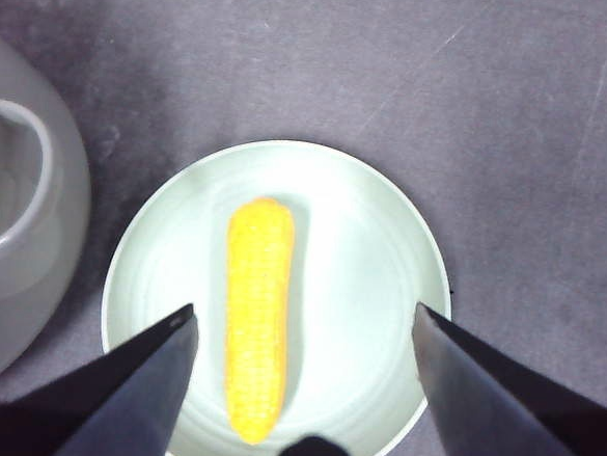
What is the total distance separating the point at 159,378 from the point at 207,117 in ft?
0.841

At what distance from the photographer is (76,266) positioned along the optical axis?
28.0 centimetres

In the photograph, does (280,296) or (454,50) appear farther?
(454,50)

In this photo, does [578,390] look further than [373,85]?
No

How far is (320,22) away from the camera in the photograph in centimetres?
34.7

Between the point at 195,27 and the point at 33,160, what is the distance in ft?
0.621

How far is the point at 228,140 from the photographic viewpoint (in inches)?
12.82

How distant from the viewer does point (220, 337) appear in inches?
11.39

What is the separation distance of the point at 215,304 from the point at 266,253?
0.185ft

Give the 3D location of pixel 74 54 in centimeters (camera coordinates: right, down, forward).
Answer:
(-16.9, -12.8, 34.8)

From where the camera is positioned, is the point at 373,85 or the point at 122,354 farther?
the point at 373,85

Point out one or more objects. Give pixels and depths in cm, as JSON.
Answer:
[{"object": "handle", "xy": [7, 185], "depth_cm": 20.1}, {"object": "plate", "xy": [381, 247], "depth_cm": 29.6}, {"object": "corn", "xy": [257, 315], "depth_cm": 25.6}]

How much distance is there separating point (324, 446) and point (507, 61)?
0.284m

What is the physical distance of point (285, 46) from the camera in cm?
34.3

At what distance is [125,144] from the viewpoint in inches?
12.89

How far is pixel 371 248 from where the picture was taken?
0.297 metres

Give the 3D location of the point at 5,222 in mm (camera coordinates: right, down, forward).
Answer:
(-125, -2, 199)

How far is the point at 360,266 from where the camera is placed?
0.296 meters
